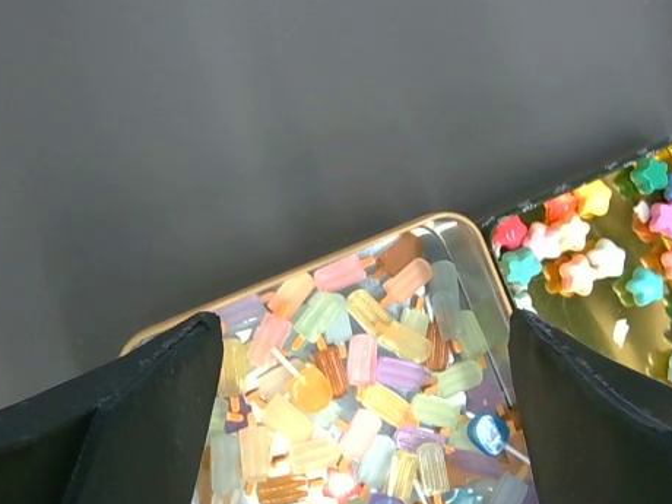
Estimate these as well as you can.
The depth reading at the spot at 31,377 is 11.3 inches.
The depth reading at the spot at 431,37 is 13.4 inches.
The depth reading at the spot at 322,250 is 12.5 inches.
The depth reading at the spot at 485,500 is 12.5 inches.
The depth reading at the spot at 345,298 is 12.5 inches.
